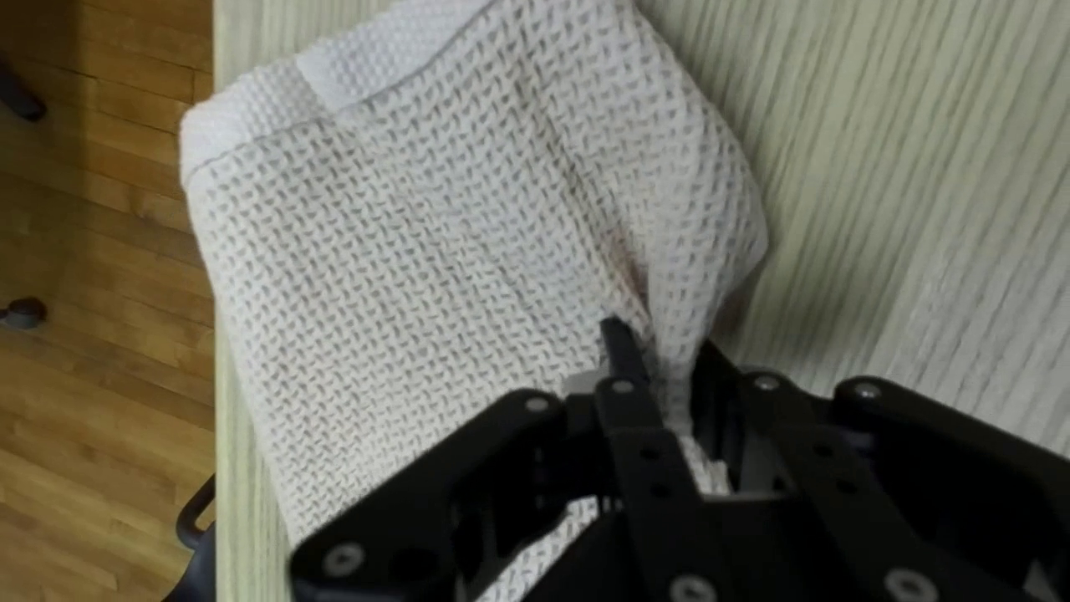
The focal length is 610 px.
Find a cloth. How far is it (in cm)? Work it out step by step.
Pixel: (470, 185)
Endpoints: (220, 308), (744, 159)
Apparent size = sqrt((744 - 220)^2 + (308 - 159)^2) = 545 px
True size: about 16.0 cm
Depth = focal length * true size / apparent size = 610 * 16.0 / 545 = 17.9 cm
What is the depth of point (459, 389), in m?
0.189
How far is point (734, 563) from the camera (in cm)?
8.3
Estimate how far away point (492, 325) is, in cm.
18.1
